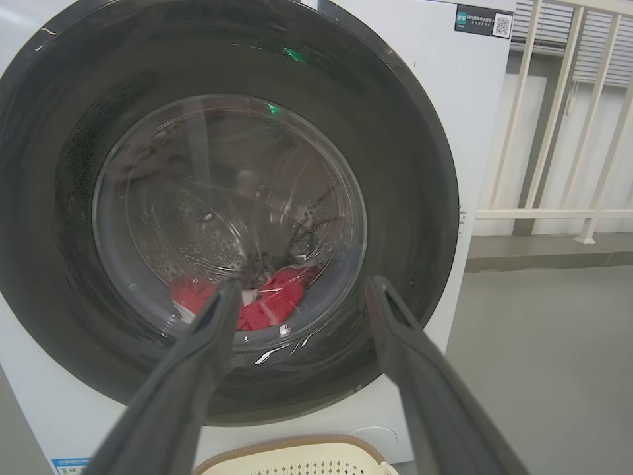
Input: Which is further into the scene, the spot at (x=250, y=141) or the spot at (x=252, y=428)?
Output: The spot at (x=252, y=428).
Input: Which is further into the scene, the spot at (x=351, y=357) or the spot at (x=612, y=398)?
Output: The spot at (x=612, y=398).
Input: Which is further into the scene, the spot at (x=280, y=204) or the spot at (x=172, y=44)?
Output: The spot at (x=280, y=204).
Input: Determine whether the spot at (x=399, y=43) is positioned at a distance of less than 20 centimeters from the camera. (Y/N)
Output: N.
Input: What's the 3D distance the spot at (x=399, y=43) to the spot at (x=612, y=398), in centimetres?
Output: ~94.2 centimeters
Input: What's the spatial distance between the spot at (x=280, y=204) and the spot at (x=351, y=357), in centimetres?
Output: The distance is about 20.8 centimeters.
